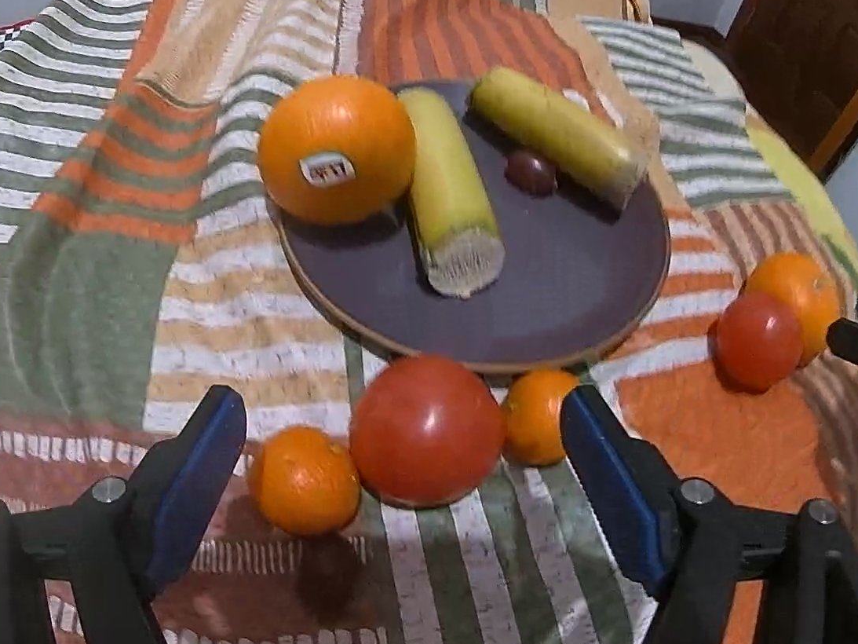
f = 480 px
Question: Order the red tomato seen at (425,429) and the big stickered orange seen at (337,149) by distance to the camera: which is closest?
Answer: That's the red tomato.

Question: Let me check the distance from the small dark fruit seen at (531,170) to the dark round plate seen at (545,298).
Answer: Around 3 in, point to point.

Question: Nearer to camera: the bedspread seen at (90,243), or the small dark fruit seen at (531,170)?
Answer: the bedspread

